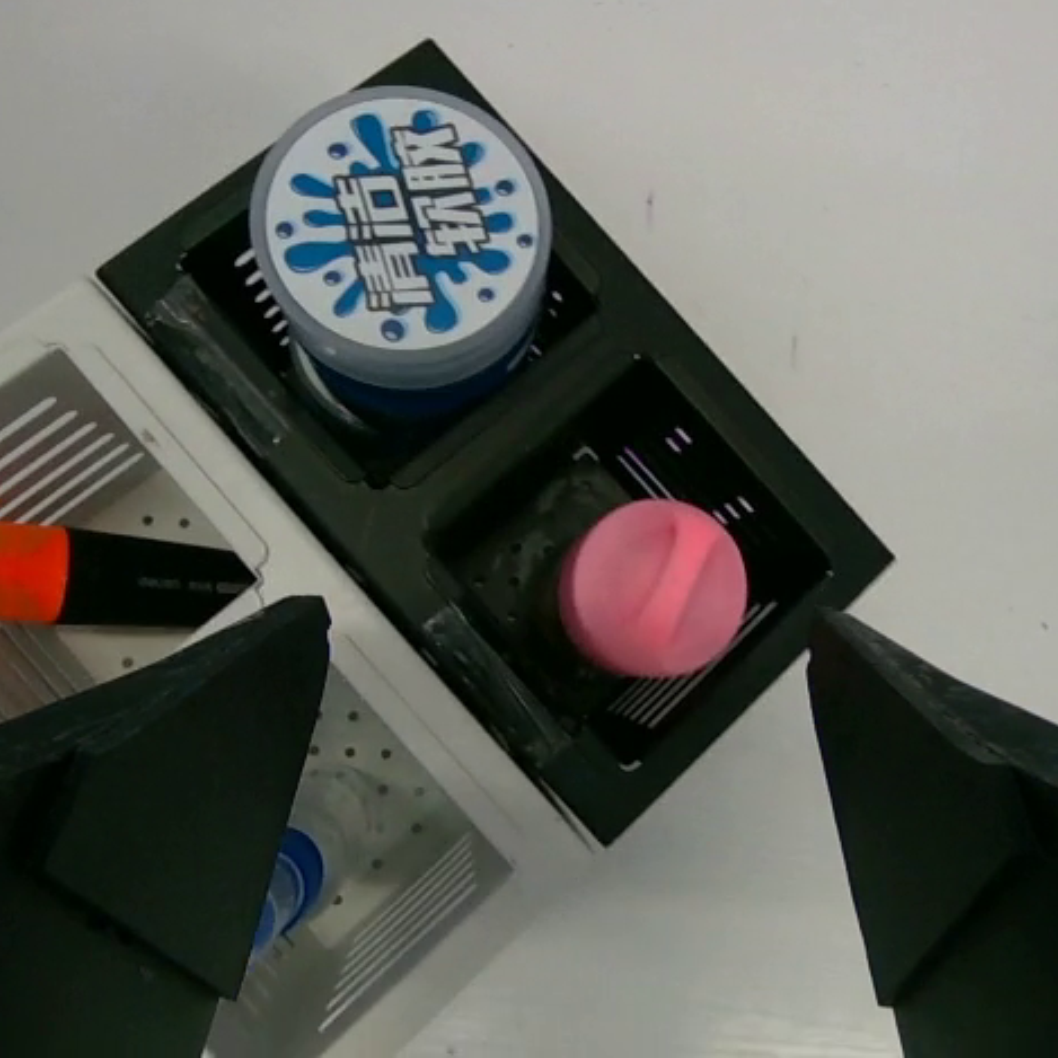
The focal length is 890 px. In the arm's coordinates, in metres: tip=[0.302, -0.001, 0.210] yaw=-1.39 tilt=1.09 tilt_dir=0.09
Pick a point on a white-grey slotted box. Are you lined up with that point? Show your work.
White-grey slotted box: pixel (64, 425)
Where the gripper would land, going straight down: (522, 648)
Error right in the picture: about -0.123 m
Error up in the picture: about 0.058 m
Picture right, in the arm's axes = (cos(yaw), sin(yaw)) = (cos(-1.39), sin(-1.39)) = (0.180, -0.984)
Picture up, in the arm's axes = (-sin(yaw), cos(yaw)) = (0.984, 0.180)
Move = error right * picture right + error up * picture up = -0.123 * (0.180, -0.984) + 0.058 * (0.984, 0.180) = (0.035, 0.131) m
New position = tip + move = (0.302, -0.001) + (0.035, 0.131) = (0.337, 0.130) m
Distance to move = sqrt(0.035^2 + 0.131^2) = 0.136 m
Lined up (within 0.02 m)? 0.136 >= 0.02, so no
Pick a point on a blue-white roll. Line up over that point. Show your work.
Blue-white roll: pixel (400, 201)
Where the gripper would land, going straight down: (522, 648)
Error right in the picture: about -0.033 m
Error up in the picture: about 0.091 m
Picture right, in the arm's axes = (cos(yaw), sin(yaw)) = (cos(-1.39), sin(-1.39)) = (0.180, -0.984)
Picture up, in the arm's axes = (-sin(yaw), cos(yaw)) = (0.984, 0.180)
Move = error right * picture right + error up * picture up = -0.033 * (0.180, -0.984) + 0.091 * (0.984, 0.180) = (0.084, 0.049) m
New position = tip + move = (0.302, -0.001) + (0.084, 0.049) = (0.386, 0.048) m
Distance to move = sqrt(0.084^2 + 0.049^2) = 0.097 m
Already lined up (within 0.02 m)? 0.097 >= 0.02, so no
